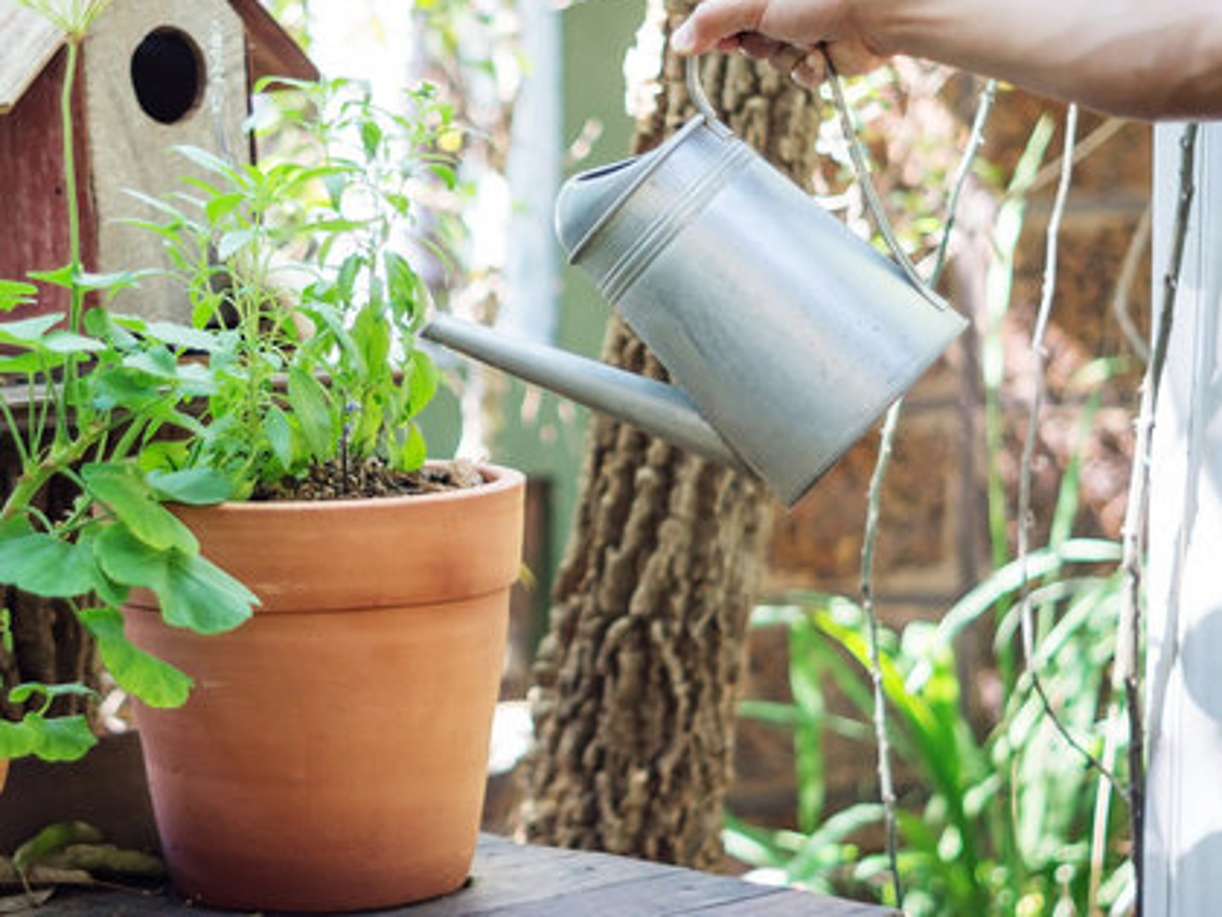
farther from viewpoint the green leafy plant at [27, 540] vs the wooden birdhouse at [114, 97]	the wooden birdhouse
